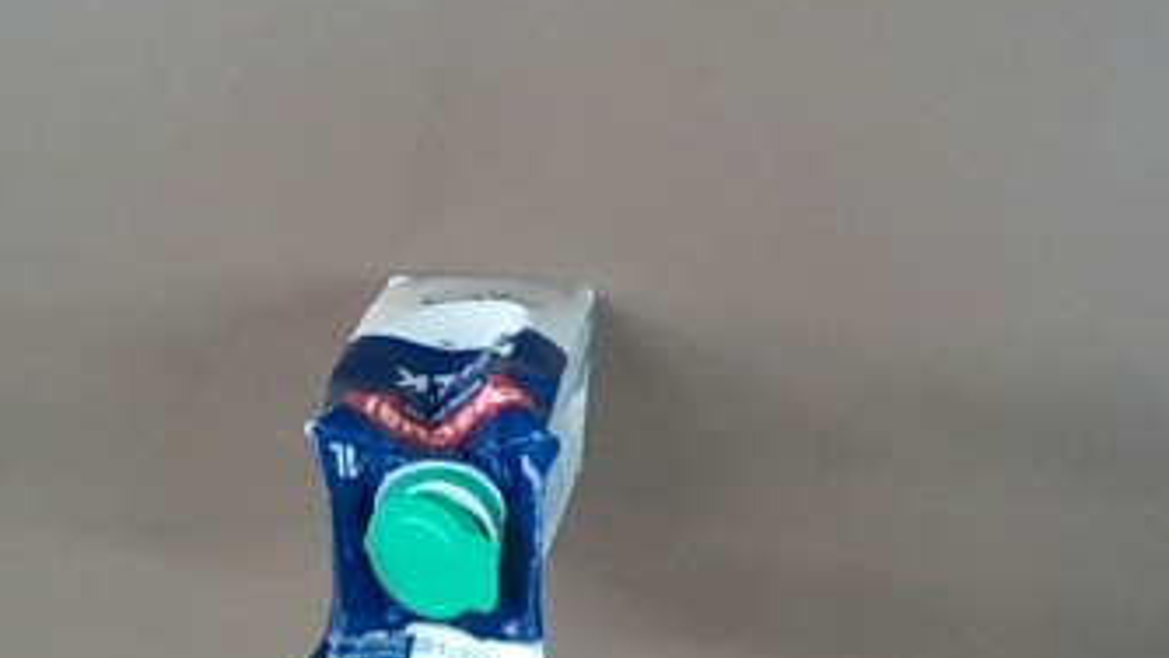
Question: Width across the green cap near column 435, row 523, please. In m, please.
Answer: 0.032

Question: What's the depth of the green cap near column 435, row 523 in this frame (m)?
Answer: 0.300

